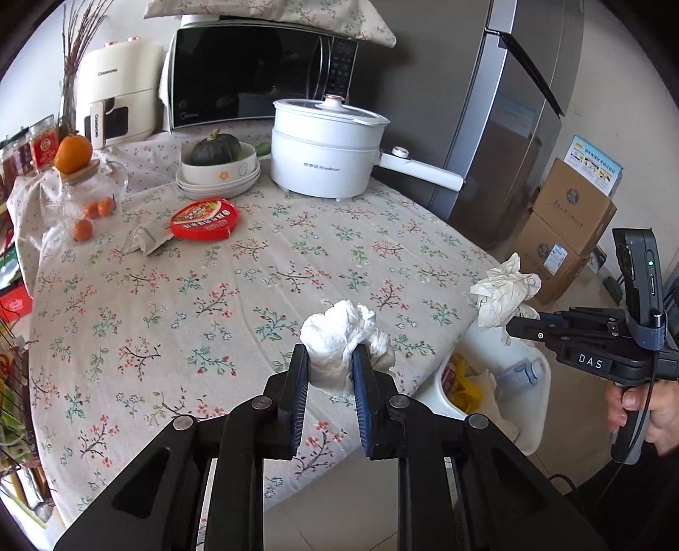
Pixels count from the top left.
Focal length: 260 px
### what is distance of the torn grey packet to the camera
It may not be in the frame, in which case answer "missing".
0.305 m.

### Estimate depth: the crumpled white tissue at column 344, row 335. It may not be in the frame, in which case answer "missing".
0.120 m.

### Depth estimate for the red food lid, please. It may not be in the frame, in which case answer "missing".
0.389 m.

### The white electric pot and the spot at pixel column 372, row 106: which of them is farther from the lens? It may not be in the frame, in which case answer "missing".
The spot at pixel column 372, row 106.

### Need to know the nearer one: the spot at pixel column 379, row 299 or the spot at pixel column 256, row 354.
The spot at pixel column 256, row 354.

